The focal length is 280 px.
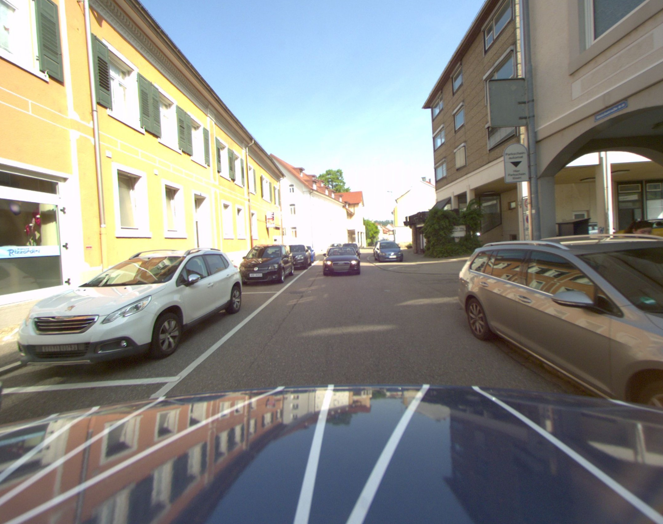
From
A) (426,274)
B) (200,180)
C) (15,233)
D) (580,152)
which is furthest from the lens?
(426,274)

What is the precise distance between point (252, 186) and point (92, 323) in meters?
17.6

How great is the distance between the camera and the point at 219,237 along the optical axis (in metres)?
13.6

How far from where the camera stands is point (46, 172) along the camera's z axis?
222 inches

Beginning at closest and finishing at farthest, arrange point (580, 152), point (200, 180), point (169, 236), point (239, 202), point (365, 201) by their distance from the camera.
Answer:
point (580, 152), point (169, 236), point (200, 180), point (239, 202), point (365, 201)

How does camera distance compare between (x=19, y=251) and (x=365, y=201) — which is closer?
(x=19, y=251)

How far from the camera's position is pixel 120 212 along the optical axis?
7973mm

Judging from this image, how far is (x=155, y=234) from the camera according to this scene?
8.97m

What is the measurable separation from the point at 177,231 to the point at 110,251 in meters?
3.37

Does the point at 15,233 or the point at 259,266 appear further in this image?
the point at 259,266

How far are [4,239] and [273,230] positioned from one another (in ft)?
61.2

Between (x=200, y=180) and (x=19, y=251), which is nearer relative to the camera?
(x=19, y=251)

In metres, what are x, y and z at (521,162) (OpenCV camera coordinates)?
(4.03, -2.13, 5.85)

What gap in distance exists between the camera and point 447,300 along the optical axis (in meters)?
7.48

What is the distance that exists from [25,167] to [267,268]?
6836 millimetres

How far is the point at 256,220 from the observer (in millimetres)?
20041

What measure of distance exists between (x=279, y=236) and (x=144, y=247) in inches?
730

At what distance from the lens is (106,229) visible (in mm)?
7134

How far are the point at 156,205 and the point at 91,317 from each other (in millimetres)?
6656

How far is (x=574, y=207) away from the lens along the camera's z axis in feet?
65.6

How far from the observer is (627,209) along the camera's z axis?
20.0 metres

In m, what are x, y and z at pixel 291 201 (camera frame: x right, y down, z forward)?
(-5.64, -8.43, 38.76)

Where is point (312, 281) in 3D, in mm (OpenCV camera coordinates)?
(-866, 828, 12742)
